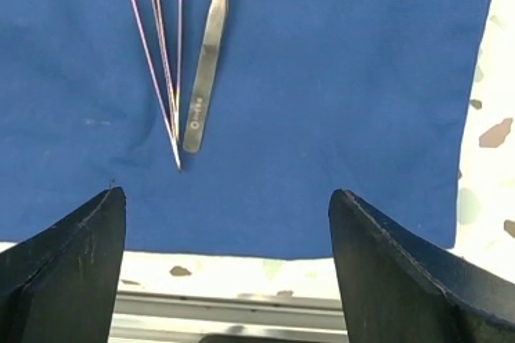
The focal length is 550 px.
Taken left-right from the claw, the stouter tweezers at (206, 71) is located 1.2 centimetres to the left.
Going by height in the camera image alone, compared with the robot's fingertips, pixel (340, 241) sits lower.
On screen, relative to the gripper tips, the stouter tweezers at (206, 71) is higher.
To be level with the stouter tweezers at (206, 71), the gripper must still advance 13.3 centimetres.
